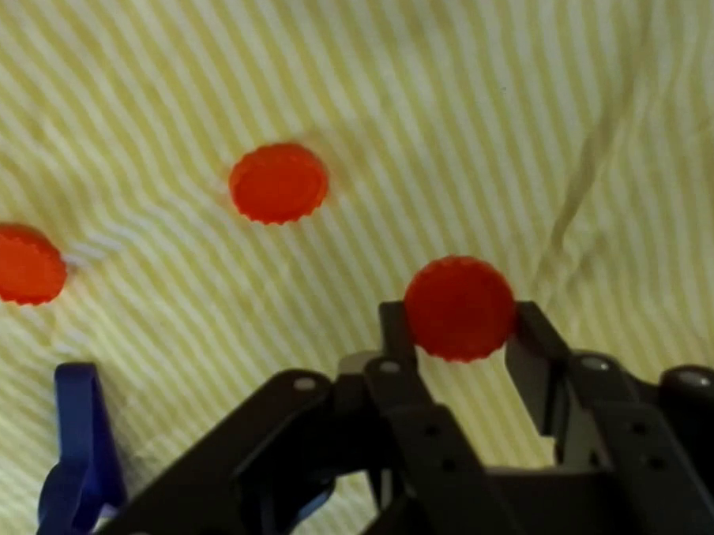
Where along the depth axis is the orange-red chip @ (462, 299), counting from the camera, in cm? 15.1
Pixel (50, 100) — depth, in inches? 6.9
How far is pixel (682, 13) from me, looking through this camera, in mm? 159
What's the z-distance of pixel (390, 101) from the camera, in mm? 175
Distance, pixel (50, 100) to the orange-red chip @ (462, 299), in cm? 13.6
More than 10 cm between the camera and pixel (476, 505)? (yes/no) no
